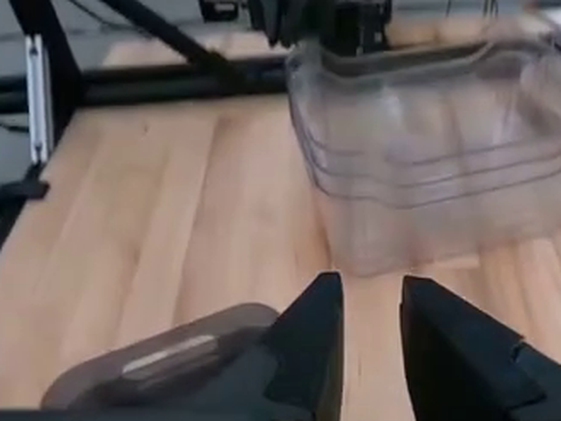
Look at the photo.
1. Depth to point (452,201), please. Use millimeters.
452 millimeters.
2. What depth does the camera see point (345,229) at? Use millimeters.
469 millimeters.
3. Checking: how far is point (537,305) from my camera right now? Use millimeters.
451 millimeters.
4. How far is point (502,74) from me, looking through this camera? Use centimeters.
65.5 centimeters.
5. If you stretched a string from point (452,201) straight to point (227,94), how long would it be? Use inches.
14.9 inches.
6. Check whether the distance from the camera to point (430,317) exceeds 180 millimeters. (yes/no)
No.
